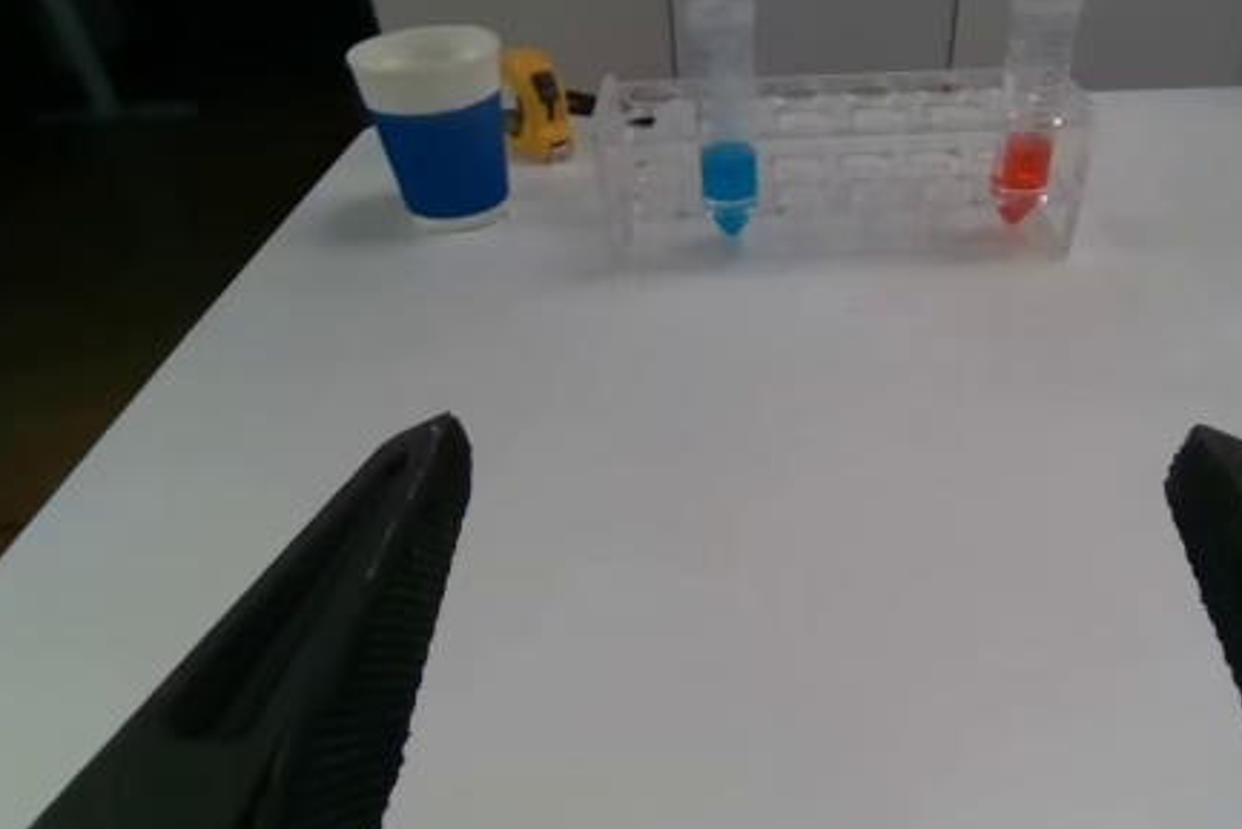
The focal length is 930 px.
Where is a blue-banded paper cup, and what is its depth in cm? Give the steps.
Location: (425, 70)
Endpoints: (421, 30), (436, 227)
Size in pixels = sqrt((436 - 421)^2 + (227 - 30)^2) = 198 px
Real size ≈ 10.6 cm
Depth = focal length * real size / size in pixels = 930 * 10.6 / 198 = 49.8 cm
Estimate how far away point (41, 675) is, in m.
0.28
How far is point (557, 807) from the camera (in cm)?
24.3
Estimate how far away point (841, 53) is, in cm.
131.2
